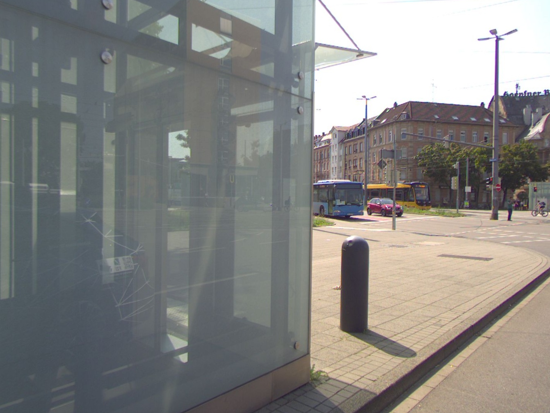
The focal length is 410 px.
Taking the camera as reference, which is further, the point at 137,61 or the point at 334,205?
the point at 334,205

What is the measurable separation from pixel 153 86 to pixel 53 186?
726 mm

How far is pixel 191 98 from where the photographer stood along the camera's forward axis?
2235 mm

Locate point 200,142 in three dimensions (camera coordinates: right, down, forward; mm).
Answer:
(-435, -358, 2317)

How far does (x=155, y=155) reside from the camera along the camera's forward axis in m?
2.10

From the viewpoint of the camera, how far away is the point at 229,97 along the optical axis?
246 cm

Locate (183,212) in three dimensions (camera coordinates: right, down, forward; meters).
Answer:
(-0.51, 0.03, 2.22)

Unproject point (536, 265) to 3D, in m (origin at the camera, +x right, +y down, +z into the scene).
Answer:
(5.71, 1.25, 9.45)

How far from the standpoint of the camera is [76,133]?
5.82 ft

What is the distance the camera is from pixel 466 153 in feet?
214

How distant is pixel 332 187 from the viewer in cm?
3322

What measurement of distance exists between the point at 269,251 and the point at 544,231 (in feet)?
55.0

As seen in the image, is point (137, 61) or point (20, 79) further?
point (137, 61)

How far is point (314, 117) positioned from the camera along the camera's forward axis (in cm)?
312

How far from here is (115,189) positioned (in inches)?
76.2

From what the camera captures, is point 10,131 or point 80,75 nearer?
point 10,131

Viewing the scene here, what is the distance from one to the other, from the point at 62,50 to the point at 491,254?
39.5ft

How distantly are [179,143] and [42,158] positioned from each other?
0.74 metres

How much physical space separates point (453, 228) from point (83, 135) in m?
24.4

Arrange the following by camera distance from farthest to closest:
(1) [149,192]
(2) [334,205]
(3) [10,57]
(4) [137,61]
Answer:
(2) [334,205] → (1) [149,192] → (4) [137,61] → (3) [10,57]

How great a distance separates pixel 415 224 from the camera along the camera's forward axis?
25.8 m

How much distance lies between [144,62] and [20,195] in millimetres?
854

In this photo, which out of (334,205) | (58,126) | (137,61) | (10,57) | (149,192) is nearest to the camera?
(10,57)
